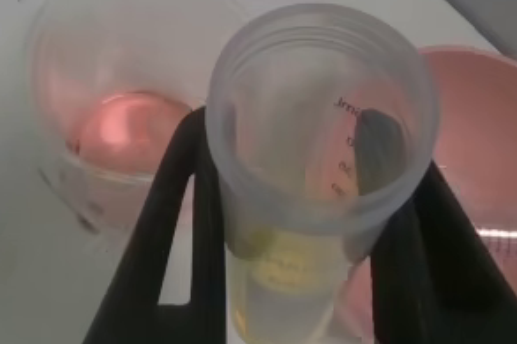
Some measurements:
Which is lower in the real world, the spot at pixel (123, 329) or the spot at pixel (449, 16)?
spot at pixel (449, 16)

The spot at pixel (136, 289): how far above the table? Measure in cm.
20.0

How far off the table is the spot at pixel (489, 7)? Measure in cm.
2.0

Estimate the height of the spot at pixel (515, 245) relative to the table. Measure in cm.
2.8

